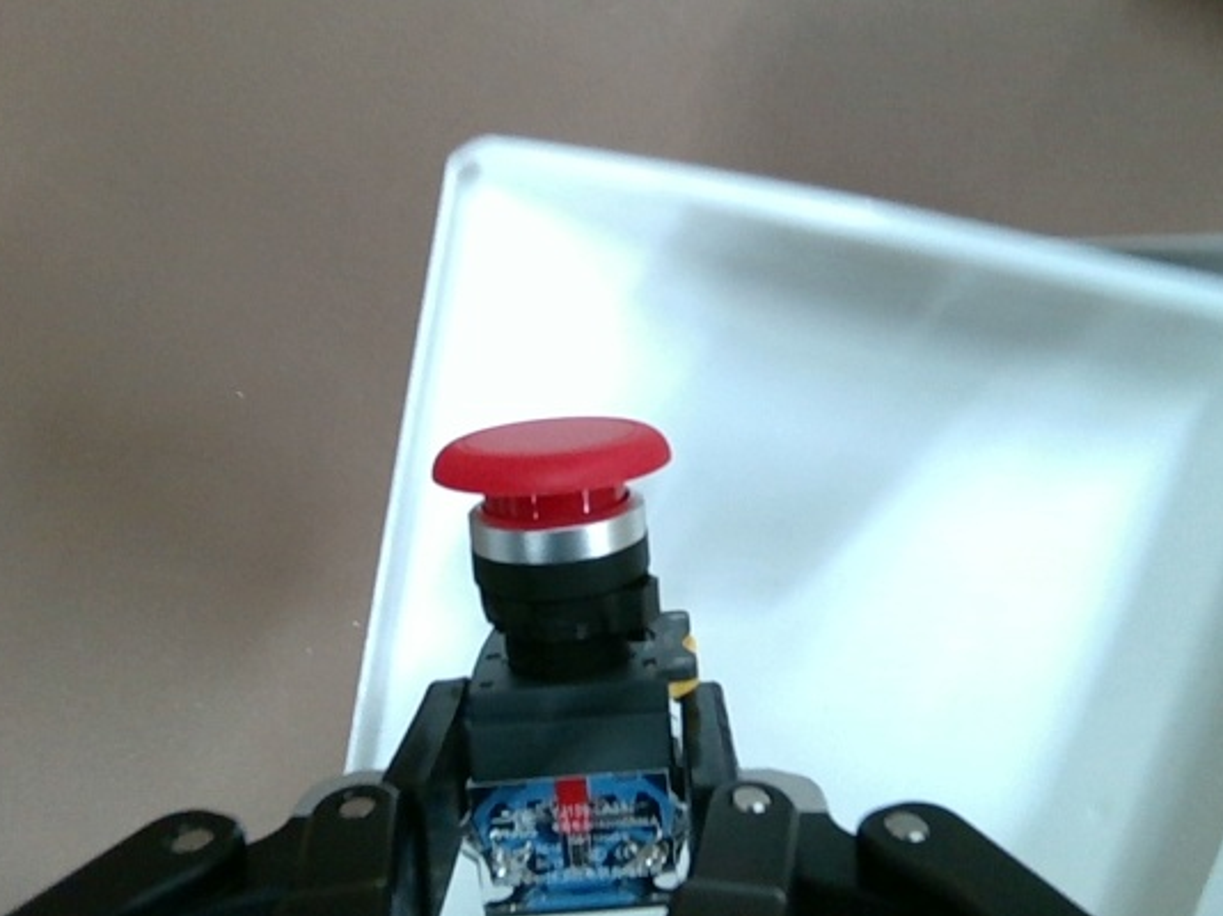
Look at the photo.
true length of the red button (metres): 0.038
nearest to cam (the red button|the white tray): red button
